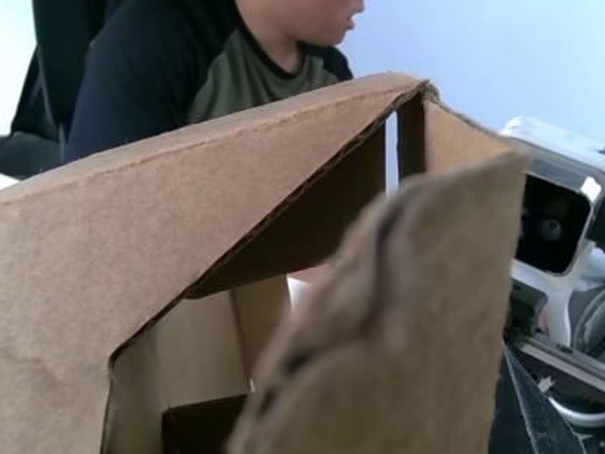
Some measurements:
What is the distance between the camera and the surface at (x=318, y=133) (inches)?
Somewhere near 2.6 inches.
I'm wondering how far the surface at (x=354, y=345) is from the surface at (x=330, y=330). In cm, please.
Close to 0.3 centimetres.
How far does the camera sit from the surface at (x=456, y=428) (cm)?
Somewhere near 6.9 centimetres.
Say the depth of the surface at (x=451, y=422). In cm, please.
Close to 6.9 centimetres.
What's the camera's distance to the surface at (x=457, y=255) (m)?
Estimated at 0.065 metres.
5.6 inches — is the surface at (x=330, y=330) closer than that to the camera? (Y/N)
Y
